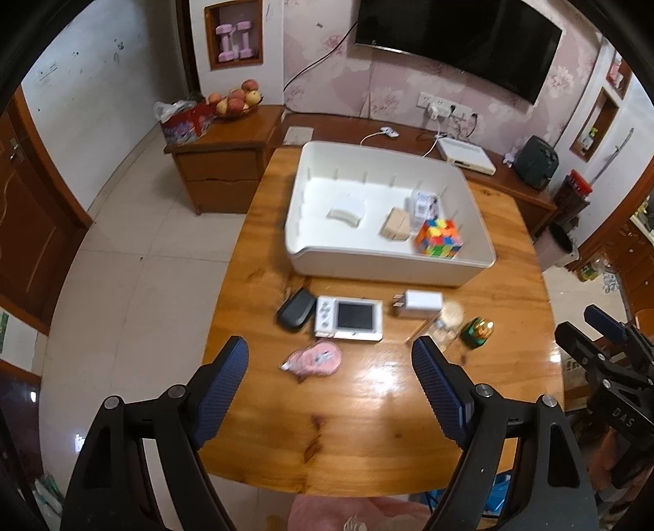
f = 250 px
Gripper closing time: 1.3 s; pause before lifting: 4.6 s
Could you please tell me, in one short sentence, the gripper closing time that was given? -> The gripper closing time is 1.3 s.
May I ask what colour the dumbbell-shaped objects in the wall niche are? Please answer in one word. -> Pink
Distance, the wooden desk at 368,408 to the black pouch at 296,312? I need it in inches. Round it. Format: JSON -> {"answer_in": 6}
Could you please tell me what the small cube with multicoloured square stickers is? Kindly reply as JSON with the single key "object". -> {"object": "puzzle cube"}
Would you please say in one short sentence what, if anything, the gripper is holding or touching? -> The gripper does not appear to be holding or touching anything.
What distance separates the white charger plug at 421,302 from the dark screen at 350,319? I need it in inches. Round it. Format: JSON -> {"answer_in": 4}
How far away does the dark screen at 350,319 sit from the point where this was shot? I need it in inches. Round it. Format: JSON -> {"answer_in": 13}
